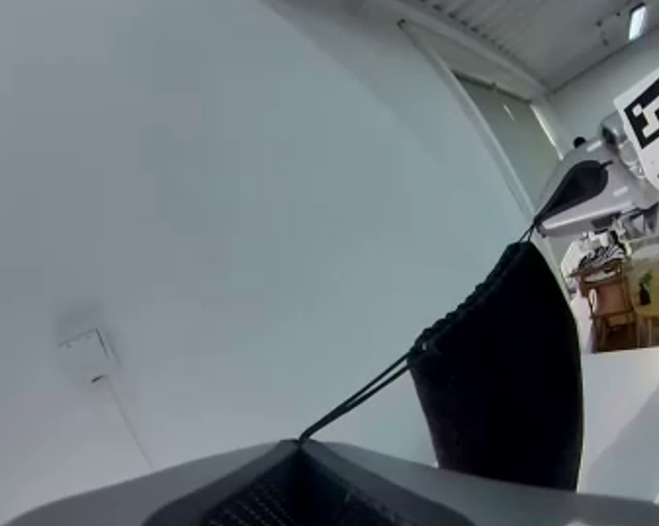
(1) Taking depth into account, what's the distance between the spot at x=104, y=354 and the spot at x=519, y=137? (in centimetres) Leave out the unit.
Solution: 336.9
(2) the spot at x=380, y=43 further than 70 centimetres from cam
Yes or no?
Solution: yes
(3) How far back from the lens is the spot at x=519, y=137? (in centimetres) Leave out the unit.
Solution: 253.8
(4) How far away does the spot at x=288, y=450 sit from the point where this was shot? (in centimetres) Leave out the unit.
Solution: 9.2
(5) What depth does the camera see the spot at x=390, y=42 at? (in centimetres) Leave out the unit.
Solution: 137.7
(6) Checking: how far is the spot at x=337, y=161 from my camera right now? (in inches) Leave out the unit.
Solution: 32.8
